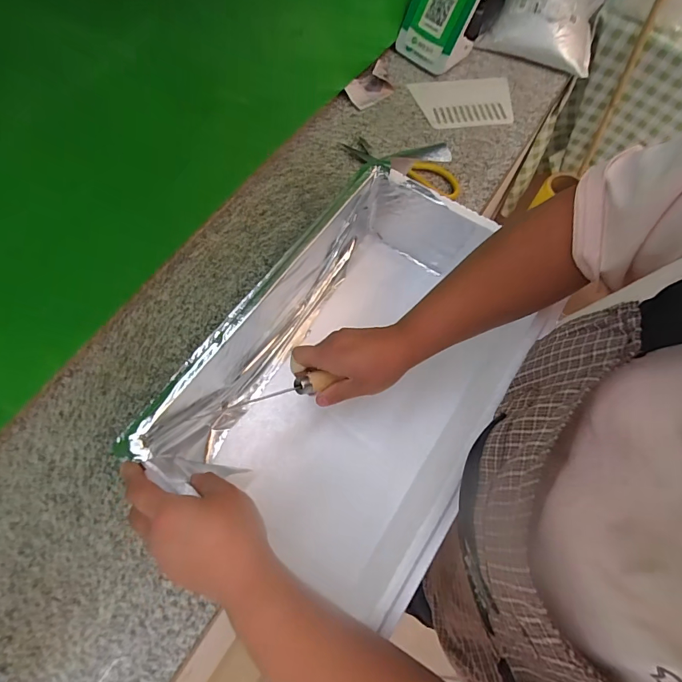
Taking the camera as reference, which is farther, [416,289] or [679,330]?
[416,289]

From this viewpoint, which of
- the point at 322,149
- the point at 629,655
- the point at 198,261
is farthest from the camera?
the point at 322,149

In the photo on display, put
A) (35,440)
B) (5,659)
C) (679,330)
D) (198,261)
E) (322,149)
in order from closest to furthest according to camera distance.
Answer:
(679,330), (5,659), (35,440), (198,261), (322,149)

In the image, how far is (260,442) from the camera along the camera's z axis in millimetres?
475

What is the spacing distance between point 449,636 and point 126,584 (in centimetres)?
35.3

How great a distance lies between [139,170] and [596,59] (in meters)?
0.95

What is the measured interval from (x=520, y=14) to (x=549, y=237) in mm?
709

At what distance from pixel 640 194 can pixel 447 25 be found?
68.1 cm

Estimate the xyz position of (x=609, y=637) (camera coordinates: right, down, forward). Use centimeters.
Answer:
(11.2, 12.4, 17.0)

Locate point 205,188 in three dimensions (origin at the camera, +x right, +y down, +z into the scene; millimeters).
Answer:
(-301, -339, 906)

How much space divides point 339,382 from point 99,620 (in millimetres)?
342

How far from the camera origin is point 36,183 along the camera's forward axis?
76.8 cm

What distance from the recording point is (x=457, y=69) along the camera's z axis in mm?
815

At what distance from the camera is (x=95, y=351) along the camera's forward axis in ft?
1.71

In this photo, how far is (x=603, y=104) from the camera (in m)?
0.88

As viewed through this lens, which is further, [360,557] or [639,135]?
[639,135]

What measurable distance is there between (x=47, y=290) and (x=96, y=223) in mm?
197

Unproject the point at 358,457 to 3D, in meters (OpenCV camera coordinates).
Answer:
(0.020, 0.136, 0.476)

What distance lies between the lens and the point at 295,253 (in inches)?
17.26

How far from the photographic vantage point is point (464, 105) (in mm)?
750

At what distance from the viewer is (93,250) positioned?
2.966ft

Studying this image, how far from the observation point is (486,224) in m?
0.45

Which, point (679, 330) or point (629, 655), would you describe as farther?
point (679, 330)
